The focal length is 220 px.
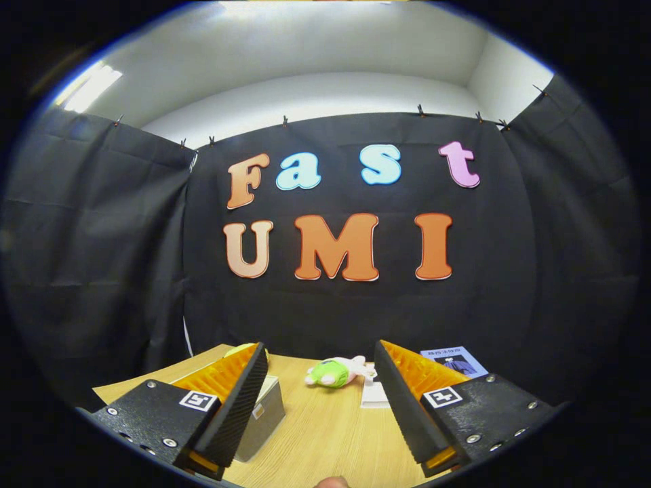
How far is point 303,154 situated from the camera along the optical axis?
1065mm

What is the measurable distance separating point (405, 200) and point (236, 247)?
85.0 centimetres

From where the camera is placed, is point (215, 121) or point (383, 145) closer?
point (383, 145)

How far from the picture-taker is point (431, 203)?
2.886ft

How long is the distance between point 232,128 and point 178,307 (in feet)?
4.74

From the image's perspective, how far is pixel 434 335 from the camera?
78.5cm

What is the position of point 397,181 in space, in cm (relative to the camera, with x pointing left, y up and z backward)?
(-32.4, 32.2, -93.0)

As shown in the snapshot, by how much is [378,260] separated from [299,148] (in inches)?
30.58

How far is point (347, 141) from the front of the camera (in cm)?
102.2

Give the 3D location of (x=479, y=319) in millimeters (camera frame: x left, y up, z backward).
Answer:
(-677, -367, -744)

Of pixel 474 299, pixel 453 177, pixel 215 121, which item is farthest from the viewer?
pixel 215 121

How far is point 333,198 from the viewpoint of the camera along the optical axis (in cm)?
98.4

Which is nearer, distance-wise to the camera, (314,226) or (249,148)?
(314,226)

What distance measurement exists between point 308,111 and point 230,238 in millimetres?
1078

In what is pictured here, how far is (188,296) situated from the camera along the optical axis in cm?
107.1

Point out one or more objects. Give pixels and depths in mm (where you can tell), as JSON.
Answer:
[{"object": "wooden table", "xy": [321, 434]}, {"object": "square black-and-white marker", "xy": [198, 400]}, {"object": "small plush toy", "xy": [336, 372], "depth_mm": 525}, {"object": "person", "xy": [332, 482]}, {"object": "blue booklet", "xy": [454, 359], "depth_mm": 497}, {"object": "pale box", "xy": [264, 416], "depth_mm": 298}]

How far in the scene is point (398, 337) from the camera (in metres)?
0.82

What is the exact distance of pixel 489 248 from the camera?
0.78 m
